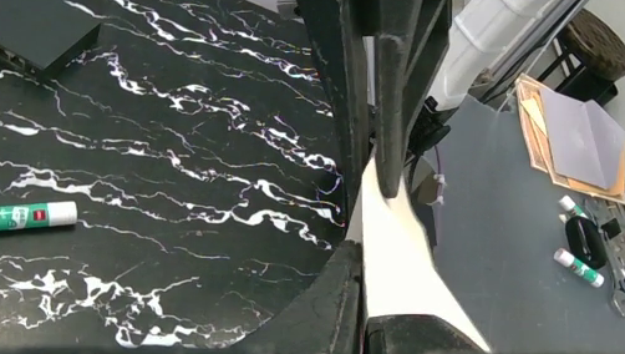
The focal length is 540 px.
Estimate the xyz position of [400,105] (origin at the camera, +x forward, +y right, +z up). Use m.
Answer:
(0.180, 0.030, 0.024)

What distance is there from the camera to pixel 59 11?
60.9 centimetres

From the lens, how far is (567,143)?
961 mm

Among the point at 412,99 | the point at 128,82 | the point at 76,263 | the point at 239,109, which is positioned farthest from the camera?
the point at 239,109

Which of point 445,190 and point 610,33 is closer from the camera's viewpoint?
point 445,190

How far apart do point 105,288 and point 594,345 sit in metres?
0.620

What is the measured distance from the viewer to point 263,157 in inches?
25.35

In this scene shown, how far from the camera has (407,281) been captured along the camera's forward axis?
0.109 m

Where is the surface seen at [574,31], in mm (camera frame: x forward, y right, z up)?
(1718, 876, 486)

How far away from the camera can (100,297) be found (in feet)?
1.546

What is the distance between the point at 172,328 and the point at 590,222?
26.31 inches

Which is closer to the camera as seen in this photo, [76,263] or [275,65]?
[76,263]

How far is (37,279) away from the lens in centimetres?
46.0

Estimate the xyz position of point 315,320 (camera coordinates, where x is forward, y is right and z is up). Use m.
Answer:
(0.089, 0.001, -0.024)

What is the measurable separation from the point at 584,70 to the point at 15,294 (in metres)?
1.821

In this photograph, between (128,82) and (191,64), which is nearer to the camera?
(128,82)

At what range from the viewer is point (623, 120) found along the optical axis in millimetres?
2559

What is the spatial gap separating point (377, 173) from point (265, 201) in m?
0.432

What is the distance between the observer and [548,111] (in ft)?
3.290

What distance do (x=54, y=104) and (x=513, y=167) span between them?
2.182ft

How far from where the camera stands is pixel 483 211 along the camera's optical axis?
2.510 ft

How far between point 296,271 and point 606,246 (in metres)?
0.572

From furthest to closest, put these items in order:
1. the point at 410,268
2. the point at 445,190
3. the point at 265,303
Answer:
the point at 445,190 → the point at 265,303 → the point at 410,268
